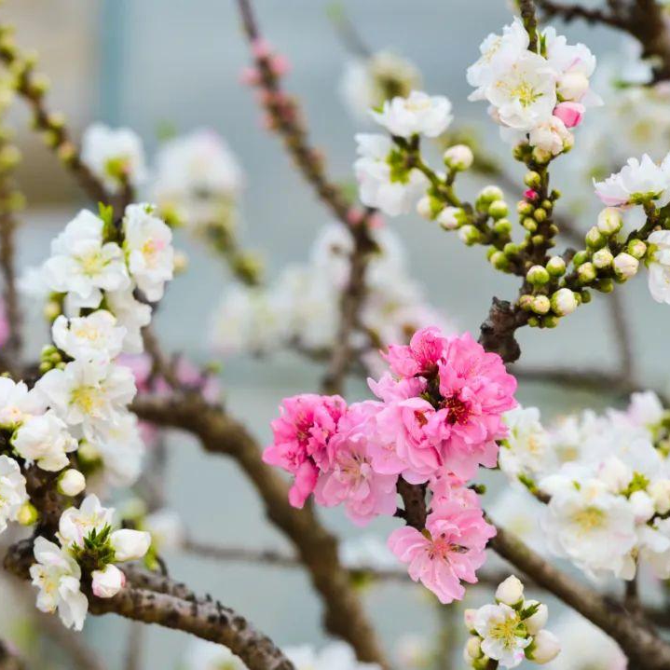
Input: How far does the camera sit from the brown branch at (276, 510)? Use a full sentence.
Output: The camera depth at the brown branch at (276, 510) is 31.1 inches.
Input: Estimate the camera's range to the pink blossom at (473, 404). Use a full sentence.
Output: From where the picture was taken, the pink blossom at (473, 404) is about 20.4 inches away.
Input: Check which of the cluster of buds at (269, 87) and the white flower cluster at (625, 480) is farther from the camera. Use a full sentence.
Output: Looking at the cluster of buds at (269, 87) and the white flower cluster at (625, 480), the one further back is the cluster of buds.
Input: How far off is the pink flower bunch from whoever took this picture? Use a full sentence.
Output: Measured from the camera, the pink flower bunch is 20.2 inches away.
Input: Is the point at (73, 380) more than 9 inches from where the picture was taken? Write 1 for yes and 0 for no.
Output: 1
